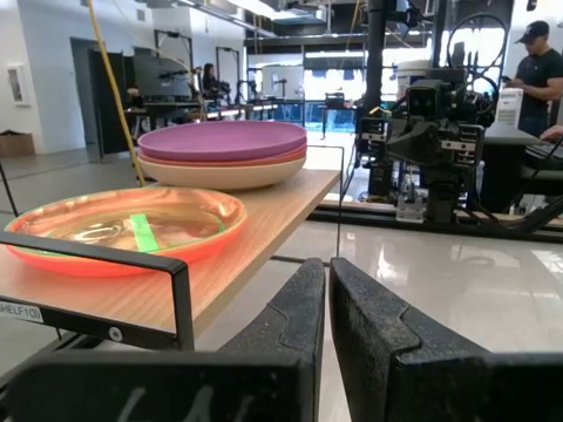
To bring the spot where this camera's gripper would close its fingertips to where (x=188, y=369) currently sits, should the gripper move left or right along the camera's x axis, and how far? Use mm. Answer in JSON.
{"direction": "left", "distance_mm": 22}

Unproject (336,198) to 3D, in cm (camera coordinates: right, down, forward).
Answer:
(12.7, -2.9, 87.9)

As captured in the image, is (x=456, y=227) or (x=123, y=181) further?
(x=123, y=181)

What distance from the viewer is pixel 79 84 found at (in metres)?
5.349

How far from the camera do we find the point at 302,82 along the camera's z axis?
4676mm

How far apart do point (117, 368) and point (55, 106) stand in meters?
6.198

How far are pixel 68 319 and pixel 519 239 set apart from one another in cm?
71.7

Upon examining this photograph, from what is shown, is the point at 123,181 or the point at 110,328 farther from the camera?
the point at 123,181

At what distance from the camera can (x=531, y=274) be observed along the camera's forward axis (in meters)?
0.537

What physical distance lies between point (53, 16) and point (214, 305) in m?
6.268

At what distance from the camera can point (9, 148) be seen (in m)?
5.131

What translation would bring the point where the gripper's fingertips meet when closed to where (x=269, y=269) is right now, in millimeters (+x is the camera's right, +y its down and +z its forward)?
(-31, 67, 462)

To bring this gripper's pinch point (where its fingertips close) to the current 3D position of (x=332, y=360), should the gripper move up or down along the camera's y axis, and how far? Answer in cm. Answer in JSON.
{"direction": "down", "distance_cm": 12.8}

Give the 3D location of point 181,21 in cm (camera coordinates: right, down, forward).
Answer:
(-127.6, -242.1, 488.1)

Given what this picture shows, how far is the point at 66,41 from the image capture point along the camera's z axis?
5.209m

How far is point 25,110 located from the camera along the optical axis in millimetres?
5102

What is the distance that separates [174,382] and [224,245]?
0.730 ft

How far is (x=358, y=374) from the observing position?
77mm

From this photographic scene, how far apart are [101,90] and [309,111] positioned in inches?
95.06

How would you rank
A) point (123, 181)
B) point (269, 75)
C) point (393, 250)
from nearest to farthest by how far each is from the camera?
point (393, 250)
point (123, 181)
point (269, 75)

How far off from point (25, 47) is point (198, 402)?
620.0 cm

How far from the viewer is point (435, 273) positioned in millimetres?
546

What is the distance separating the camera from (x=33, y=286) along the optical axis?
21.4 centimetres

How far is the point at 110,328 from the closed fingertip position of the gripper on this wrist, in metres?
0.124

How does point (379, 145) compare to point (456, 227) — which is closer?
point (456, 227)

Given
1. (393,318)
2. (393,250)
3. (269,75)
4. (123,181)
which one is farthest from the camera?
(269,75)

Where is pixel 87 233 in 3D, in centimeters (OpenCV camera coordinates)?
(-14.0, 1.6, 27.6)
